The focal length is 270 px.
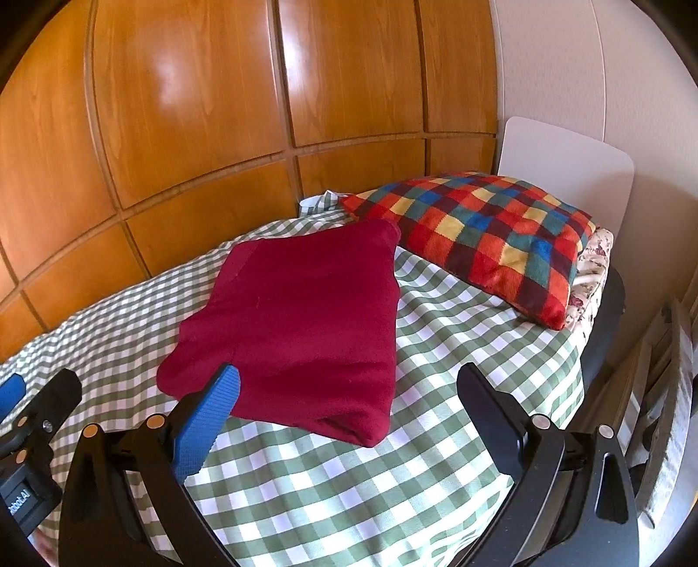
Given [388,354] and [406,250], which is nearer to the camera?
[388,354]

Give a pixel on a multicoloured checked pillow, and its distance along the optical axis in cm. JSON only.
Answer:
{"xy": [484, 236], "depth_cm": 33.8}

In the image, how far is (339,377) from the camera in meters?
0.203

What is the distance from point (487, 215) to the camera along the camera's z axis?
375 mm

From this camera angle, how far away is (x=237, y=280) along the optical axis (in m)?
0.288

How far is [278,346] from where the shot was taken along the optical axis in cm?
21.7

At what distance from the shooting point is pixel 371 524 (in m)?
0.141

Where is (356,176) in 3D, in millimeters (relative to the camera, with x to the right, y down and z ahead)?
(15, -287, 625)

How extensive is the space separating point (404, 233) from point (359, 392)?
0.279m

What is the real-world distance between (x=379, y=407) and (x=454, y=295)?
0.659ft

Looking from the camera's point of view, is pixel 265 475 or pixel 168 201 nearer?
pixel 265 475

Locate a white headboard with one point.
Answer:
(567, 162)

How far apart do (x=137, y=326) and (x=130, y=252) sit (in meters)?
0.247

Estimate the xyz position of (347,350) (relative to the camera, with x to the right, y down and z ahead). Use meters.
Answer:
(-0.002, 0.048, 0.224)

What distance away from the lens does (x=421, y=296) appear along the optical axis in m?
0.330

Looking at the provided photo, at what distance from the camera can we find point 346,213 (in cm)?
52.6

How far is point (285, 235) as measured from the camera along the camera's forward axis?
0.480 meters

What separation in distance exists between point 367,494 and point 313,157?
1.980ft

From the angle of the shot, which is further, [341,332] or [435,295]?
[435,295]
